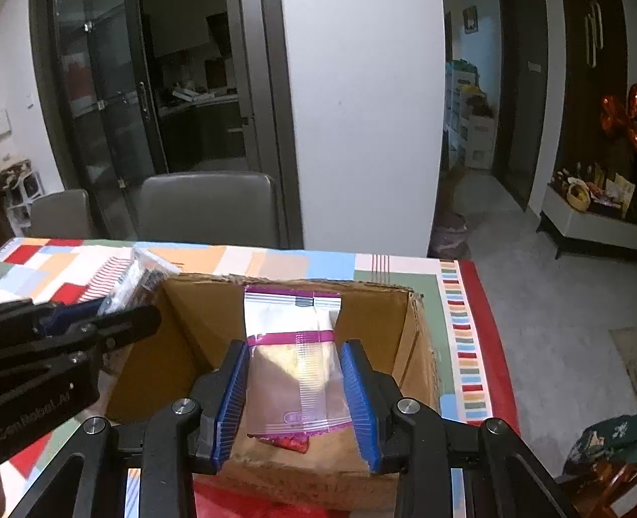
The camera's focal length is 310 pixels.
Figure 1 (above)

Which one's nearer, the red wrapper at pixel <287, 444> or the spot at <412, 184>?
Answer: The red wrapper at pixel <287, 444>
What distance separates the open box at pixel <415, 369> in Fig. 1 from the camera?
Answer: 211 mm
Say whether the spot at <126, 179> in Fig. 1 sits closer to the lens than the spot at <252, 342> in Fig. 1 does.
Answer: No
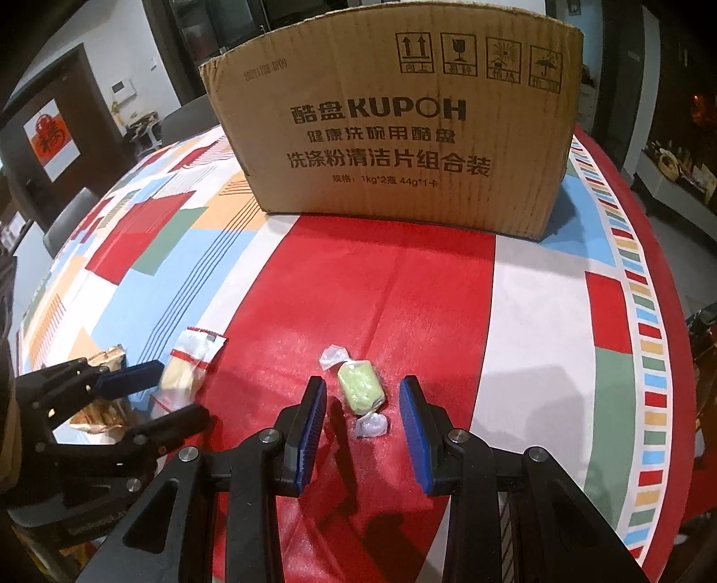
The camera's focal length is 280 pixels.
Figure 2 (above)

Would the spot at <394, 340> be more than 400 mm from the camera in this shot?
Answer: No
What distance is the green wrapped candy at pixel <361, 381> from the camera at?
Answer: 128 mm
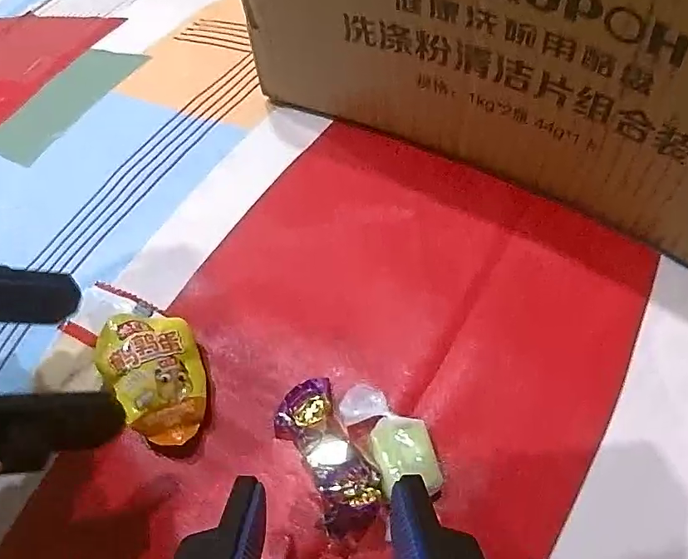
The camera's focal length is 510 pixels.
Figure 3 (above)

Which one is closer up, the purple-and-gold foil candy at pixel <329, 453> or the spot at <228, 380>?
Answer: The purple-and-gold foil candy at pixel <329, 453>
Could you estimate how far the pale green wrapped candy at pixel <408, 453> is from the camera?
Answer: 142 mm
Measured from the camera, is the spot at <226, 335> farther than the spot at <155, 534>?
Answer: Yes
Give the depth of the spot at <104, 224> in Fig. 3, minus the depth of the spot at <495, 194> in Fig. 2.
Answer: 67 mm
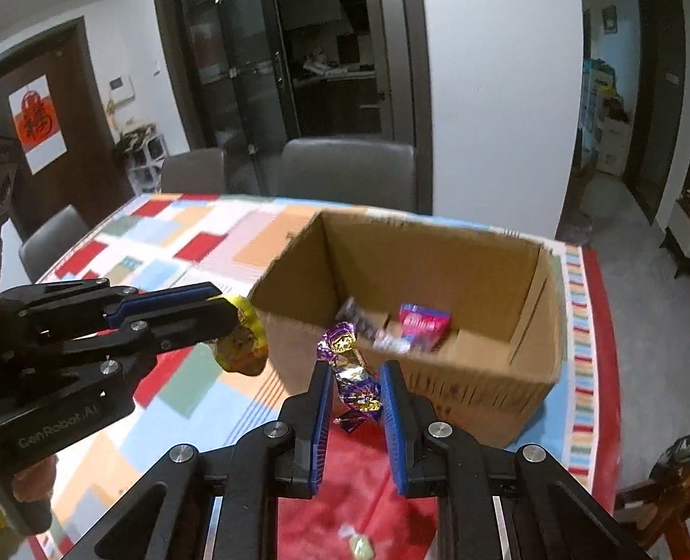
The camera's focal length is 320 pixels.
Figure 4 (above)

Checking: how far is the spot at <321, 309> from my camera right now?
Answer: 371 mm
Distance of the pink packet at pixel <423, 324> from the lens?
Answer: 344 mm
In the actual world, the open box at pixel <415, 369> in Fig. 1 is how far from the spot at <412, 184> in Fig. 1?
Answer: 1153 mm
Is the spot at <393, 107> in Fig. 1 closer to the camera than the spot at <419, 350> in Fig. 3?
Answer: No
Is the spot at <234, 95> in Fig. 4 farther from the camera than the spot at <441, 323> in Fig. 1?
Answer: Yes
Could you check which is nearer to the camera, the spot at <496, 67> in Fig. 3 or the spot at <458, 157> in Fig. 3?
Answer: The spot at <496, 67> in Fig. 3
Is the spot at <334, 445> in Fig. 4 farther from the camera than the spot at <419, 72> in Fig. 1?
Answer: No
